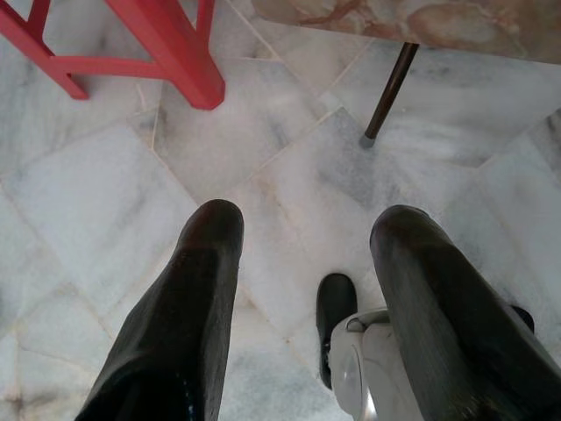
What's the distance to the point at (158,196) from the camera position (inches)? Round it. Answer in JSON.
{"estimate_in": 28}

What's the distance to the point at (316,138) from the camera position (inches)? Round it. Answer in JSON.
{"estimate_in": 27}

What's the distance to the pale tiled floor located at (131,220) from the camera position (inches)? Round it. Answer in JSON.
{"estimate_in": 28}

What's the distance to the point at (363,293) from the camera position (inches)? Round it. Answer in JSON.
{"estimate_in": 25}

